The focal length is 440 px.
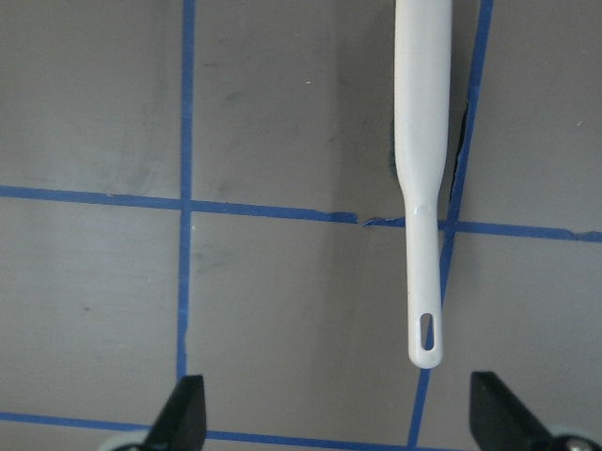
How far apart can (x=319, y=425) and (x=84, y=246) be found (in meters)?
0.288

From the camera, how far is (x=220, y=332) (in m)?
0.420

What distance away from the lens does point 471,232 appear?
0.390 meters

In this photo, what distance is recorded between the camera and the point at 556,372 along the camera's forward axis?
423 millimetres

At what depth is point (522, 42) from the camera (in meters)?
0.350

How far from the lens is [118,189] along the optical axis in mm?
387

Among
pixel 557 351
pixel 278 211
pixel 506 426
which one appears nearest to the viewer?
pixel 506 426

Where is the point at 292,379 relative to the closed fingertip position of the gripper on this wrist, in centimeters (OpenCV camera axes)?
(-2.2, 9.3, 27.1)

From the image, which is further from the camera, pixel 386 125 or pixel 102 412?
pixel 102 412

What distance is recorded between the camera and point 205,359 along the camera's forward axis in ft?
1.403

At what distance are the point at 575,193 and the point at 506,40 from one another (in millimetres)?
144

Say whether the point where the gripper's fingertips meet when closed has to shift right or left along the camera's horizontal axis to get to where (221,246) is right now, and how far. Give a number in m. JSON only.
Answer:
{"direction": "left", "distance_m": 0.086}

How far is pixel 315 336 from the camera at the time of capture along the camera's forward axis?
0.419 m

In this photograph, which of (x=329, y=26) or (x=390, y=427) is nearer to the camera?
(x=329, y=26)

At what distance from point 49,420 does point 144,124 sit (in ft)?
1.064

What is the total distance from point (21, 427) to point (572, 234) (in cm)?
57.5

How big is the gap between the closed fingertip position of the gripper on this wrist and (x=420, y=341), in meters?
0.181

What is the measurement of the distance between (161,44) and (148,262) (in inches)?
7.49

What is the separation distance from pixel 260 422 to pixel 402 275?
209 mm

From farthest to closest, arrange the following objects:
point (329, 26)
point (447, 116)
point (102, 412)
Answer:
point (102, 412) → point (329, 26) → point (447, 116)

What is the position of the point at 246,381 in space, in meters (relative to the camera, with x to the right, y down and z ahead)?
(-0.055, 0.153, 0.433)

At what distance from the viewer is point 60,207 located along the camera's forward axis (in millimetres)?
392

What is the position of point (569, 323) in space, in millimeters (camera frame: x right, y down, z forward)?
(252, 91, 410)

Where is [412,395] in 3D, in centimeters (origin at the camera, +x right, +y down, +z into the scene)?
(10.9, 16.7, 43.3)

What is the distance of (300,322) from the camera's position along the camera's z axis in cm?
41.6

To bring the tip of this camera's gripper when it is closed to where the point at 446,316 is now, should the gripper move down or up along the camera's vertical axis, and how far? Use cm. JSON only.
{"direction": "down", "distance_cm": 2.6}

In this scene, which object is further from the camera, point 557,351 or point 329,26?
point 557,351
